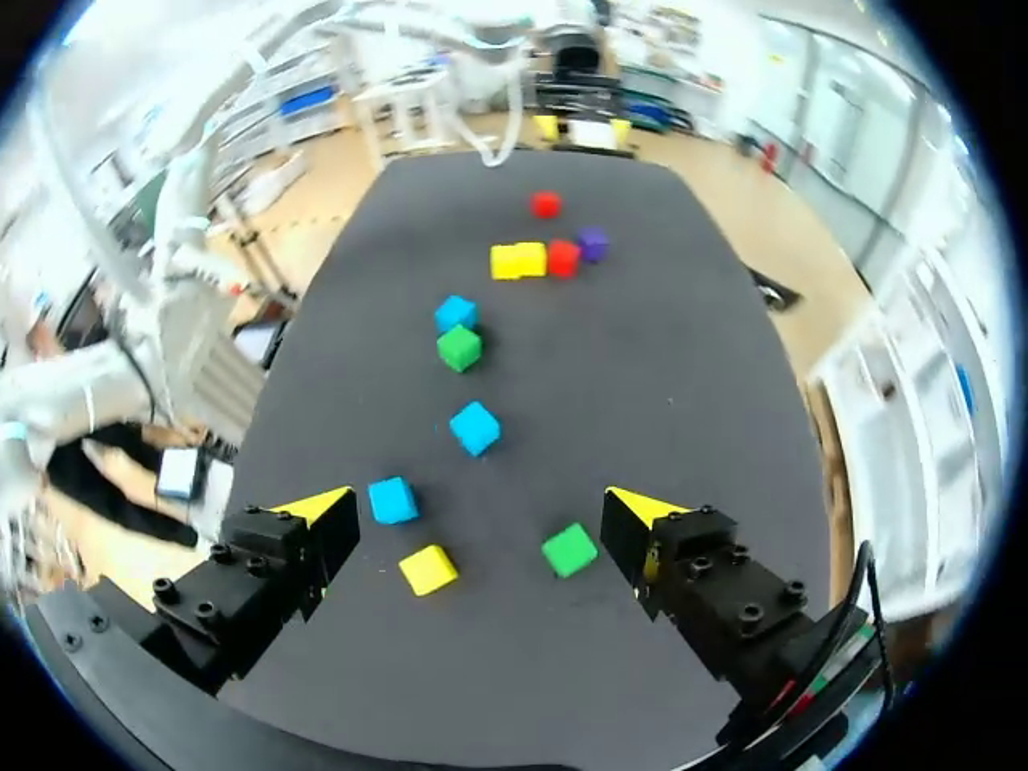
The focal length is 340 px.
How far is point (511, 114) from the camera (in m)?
2.975
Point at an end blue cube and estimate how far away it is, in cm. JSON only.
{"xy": [458, 312], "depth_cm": 34.7}
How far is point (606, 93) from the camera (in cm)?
36.3
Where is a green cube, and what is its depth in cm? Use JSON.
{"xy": [569, 550], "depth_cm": 22.1}
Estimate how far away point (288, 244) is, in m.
1.804
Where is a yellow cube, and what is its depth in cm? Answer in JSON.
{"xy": [426, 569], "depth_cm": 21.5}
